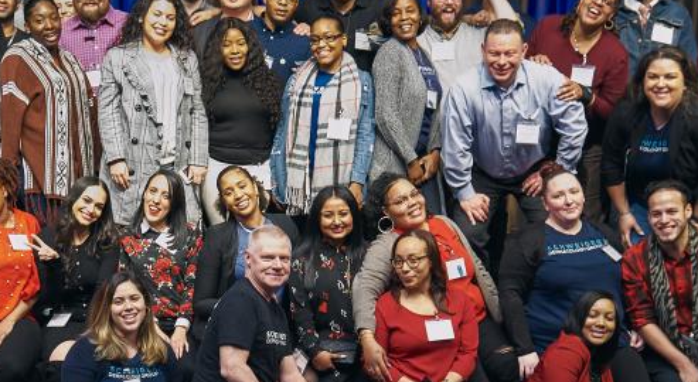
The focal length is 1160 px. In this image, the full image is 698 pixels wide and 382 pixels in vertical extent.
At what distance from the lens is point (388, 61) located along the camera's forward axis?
437 cm

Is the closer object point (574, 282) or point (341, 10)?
point (574, 282)

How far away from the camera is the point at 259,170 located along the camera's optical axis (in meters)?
4.38

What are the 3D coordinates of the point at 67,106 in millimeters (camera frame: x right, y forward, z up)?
(-1061, 4338, 318)

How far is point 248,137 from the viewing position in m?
4.35

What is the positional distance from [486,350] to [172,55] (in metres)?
1.61

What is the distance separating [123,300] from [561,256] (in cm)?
142

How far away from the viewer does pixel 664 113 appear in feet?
13.5

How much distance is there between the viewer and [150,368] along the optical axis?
3.41m

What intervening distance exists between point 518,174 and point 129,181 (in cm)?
145

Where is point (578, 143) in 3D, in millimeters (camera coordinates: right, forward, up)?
(841, 4335, 173)

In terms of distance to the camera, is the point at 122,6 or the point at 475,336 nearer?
the point at 475,336

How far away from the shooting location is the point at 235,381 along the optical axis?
11.0 ft

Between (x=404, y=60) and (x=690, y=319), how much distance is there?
1.40 metres

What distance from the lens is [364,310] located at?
3.63 m

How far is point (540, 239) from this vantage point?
383 centimetres

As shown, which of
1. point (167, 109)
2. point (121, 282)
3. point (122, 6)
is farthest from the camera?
point (122, 6)

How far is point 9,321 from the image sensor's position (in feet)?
12.2

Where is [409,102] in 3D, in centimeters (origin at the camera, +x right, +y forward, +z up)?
(22, 434, 33)

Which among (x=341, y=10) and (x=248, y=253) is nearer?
(x=248, y=253)

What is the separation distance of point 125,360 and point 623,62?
2294 millimetres

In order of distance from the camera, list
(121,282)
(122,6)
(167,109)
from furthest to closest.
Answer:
(122,6) → (167,109) → (121,282)

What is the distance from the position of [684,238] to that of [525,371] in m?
0.66
